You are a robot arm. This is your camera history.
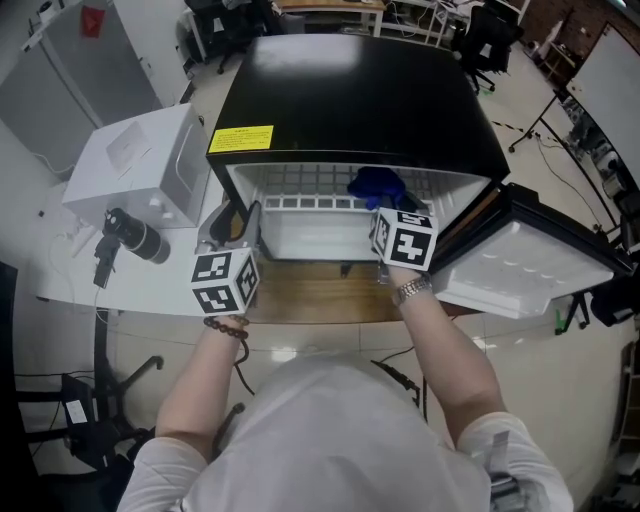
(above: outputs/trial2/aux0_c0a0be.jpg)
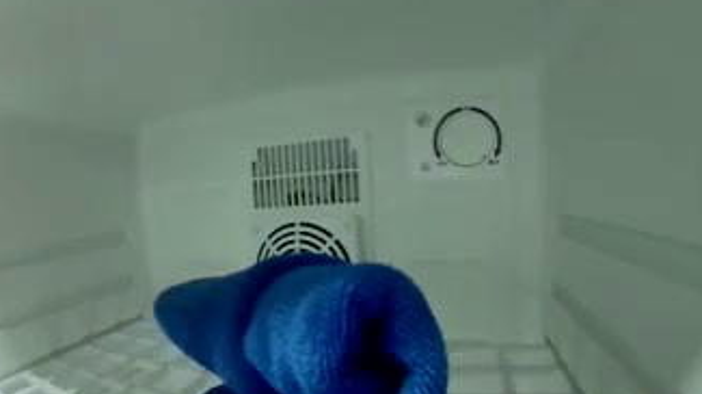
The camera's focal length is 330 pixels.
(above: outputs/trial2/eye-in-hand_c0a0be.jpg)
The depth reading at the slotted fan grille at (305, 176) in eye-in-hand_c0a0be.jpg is 9.3 inches.
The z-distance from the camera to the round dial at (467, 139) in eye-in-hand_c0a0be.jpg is 8.3 inches.
